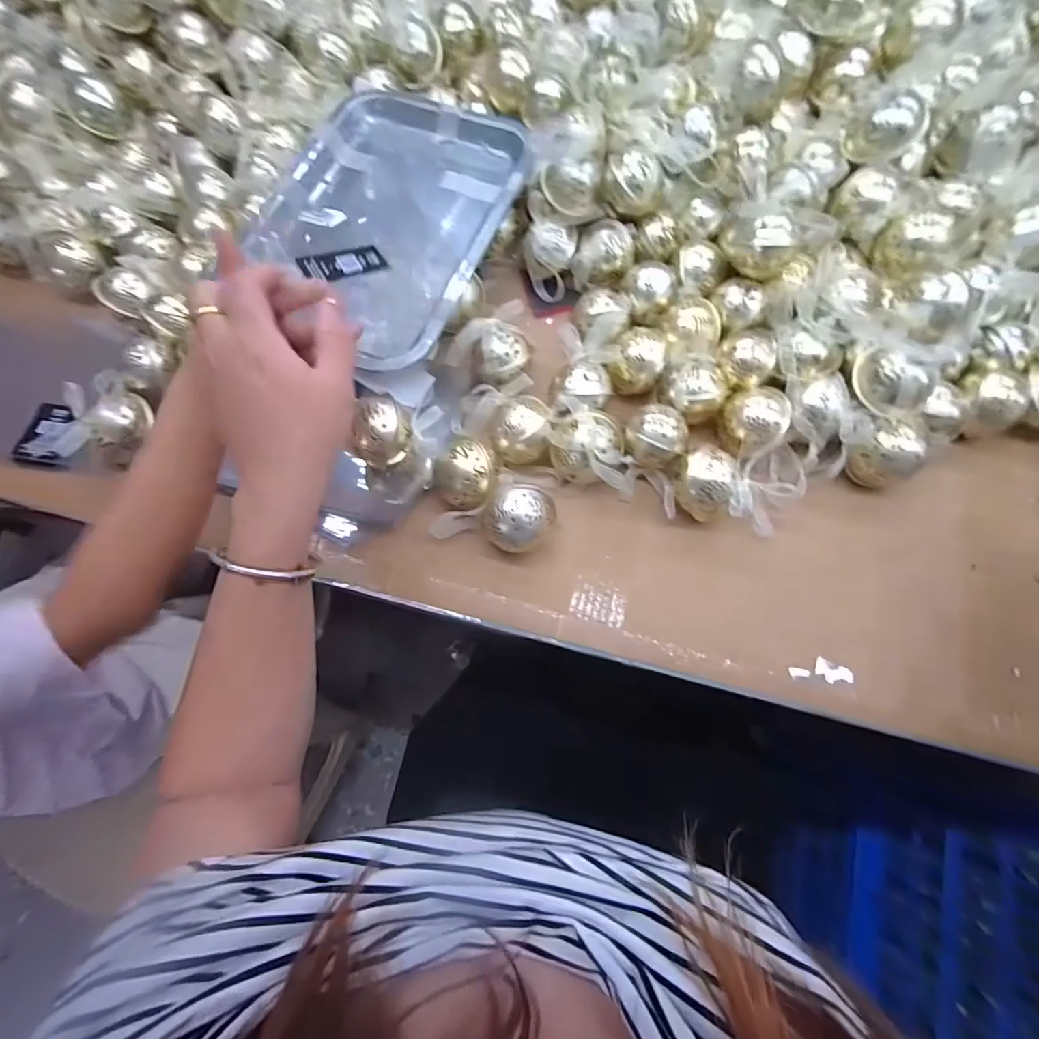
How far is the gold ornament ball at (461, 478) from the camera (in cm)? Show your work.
Opposite edges: (465, 436), (465, 511)
Actual span ≈ 6.2 cm
Apparent span = 511 - 436 = 75 px
Focal length ≈ 480 px
Distance from the camera = focal length * actual span / apparent span = 480 * 6.2 / 75 = 39.7 cm
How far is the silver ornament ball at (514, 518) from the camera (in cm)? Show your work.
Opposite edges: (482, 518), (555, 518)
Actual span ≈ 5.9 cm
Apparent span = 555 - 482 = 73 px
Distance from the camera = focal length * actual span / apparent span = 480 * 5.9 / 73 = 38.8 cm
